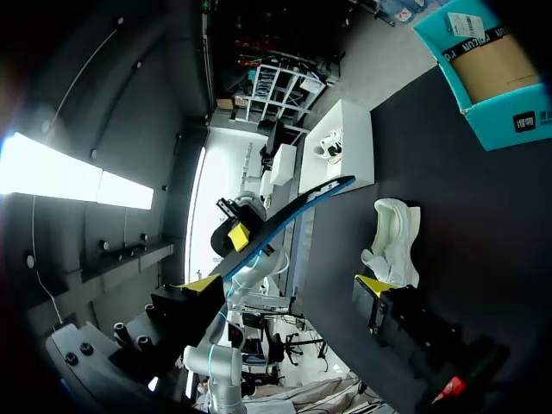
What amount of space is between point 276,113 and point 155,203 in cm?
396.5

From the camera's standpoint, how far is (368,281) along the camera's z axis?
9.5cm

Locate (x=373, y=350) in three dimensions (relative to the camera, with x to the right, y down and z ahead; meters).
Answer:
(0.260, 0.425, 0.389)

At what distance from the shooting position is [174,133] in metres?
3.770

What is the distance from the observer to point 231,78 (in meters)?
2.611

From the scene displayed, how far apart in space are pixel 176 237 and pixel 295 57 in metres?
5.080

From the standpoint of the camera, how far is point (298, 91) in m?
3.667

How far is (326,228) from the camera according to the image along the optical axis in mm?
856

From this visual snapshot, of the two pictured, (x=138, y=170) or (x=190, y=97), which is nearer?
(x=138, y=170)

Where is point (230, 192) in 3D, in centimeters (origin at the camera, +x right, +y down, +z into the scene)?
(-154.2, -51.6, 460.6)

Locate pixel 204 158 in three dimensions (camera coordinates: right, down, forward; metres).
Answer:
(-2.348, -1.507, 4.514)

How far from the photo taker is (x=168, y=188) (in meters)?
4.157

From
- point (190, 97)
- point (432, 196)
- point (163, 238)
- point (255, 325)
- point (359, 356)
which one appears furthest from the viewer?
point (163, 238)

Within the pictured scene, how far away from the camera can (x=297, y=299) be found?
1.061 m

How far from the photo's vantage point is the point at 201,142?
4.407 metres

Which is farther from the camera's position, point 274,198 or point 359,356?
point 274,198

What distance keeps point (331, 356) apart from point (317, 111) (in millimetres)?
4187

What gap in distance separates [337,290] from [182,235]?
15.771 ft

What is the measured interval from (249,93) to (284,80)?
0.834 meters

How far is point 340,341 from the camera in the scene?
1.840 ft

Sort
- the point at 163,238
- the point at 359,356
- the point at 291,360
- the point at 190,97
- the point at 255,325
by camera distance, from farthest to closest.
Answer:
the point at 163,238 → the point at 190,97 → the point at 291,360 → the point at 255,325 → the point at 359,356

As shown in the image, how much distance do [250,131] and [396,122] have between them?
15.887ft

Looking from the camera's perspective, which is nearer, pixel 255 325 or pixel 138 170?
pixel 255 325
